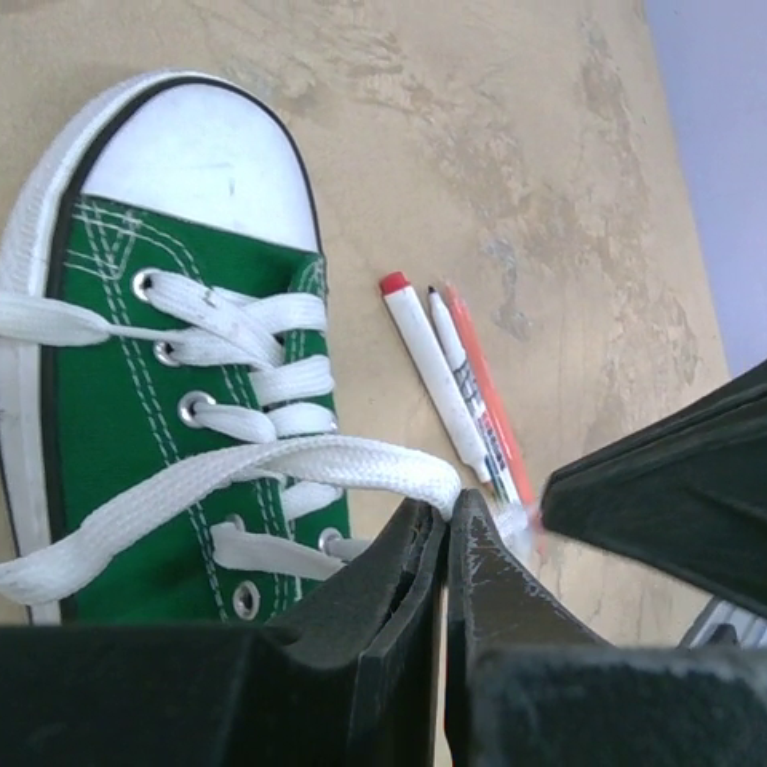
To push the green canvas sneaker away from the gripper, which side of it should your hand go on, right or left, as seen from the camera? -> right
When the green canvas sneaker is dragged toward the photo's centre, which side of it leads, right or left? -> right
